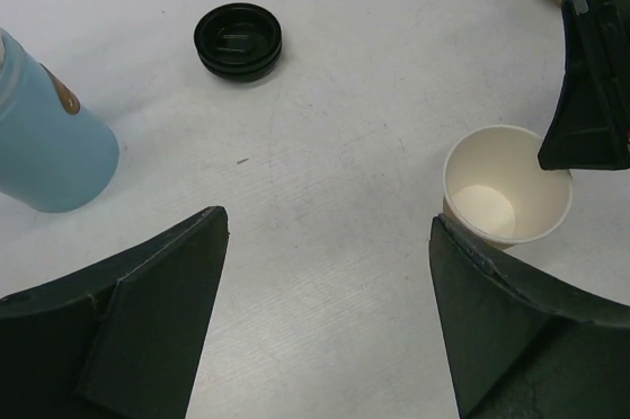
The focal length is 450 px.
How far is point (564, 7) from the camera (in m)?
0.240
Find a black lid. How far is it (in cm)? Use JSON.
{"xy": [237, 37], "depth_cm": 47.6}
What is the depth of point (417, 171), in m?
0.424
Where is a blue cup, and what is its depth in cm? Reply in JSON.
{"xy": [49, 152], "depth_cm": 35.9}
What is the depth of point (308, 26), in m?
0.502
